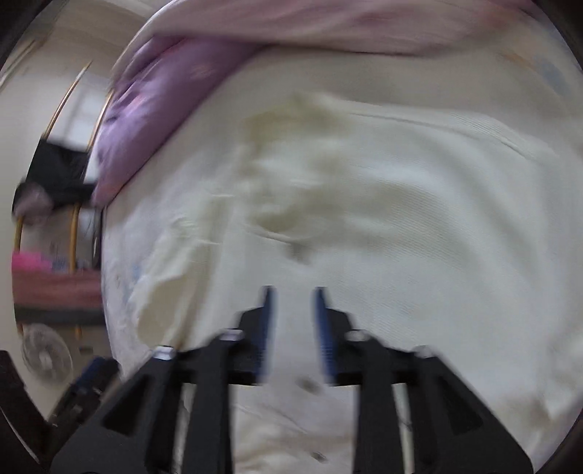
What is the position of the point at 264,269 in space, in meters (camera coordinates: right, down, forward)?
(-0.035, 0.042, 0.288)

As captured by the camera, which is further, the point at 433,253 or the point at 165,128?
the point at 165,128

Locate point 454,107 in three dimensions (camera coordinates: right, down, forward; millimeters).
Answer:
(192, -153, 178)

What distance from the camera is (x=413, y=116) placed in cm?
20.6

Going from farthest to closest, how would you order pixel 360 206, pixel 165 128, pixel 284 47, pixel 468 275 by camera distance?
1. pixel 165 128
2. pixel 284 47
3. pixel 360 206
4. pixel 468 275

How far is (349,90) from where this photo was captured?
0.821 feet

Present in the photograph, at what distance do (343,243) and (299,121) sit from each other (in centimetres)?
17.8

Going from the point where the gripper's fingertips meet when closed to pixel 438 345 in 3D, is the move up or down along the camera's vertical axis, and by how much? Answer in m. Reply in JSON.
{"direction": "down", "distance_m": 0.071}

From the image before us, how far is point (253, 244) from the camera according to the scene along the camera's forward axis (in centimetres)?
30.2

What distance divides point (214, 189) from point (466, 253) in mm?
373

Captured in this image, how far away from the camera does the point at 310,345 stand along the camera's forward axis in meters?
0.242

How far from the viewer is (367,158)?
0.232 m

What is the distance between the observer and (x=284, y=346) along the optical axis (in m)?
0.258

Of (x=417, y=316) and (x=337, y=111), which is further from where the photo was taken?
(x=337, y=111)

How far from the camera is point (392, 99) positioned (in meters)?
0.221

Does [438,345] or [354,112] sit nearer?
[438,345]

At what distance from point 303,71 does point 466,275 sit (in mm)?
373

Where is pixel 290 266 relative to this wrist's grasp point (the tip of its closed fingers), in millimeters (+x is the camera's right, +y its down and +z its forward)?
(-2, -1, 140)

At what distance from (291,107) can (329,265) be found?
0.231 m

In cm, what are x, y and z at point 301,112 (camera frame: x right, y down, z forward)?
(1.4, -17.5, 28.2)

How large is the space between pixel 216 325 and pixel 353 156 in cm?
30.9

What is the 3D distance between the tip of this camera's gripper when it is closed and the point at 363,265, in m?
0.120

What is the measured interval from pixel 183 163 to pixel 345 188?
0.389 meters

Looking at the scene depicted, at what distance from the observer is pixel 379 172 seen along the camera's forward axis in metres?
0.224

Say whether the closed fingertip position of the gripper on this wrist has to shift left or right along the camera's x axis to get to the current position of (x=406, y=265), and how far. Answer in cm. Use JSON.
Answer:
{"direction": "right", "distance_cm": 11.3}

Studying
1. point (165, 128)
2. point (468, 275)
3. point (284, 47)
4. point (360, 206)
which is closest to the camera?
point (468, 275)

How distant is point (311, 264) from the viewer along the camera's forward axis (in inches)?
10.02
